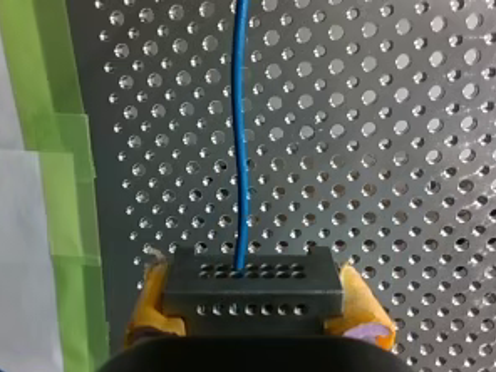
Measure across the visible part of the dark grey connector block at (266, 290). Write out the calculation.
Actual span: about 4.1 cm
Edge pixels: (165, 290), (341, 290)
Span in the image = 341 - 165 = 176 px
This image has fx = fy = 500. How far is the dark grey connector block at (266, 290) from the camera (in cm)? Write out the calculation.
Depth = focal length * actual span / span in the image = 500 * 4.1 / 176 = 11.6 cm
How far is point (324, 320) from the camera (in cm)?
11.8
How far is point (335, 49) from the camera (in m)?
0.315
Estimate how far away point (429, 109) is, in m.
0.317
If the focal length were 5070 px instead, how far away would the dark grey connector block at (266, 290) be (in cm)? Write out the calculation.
Depth = focal length * actual span / span in the image = 5070 * 4.1 / 176 = 118.1 cm
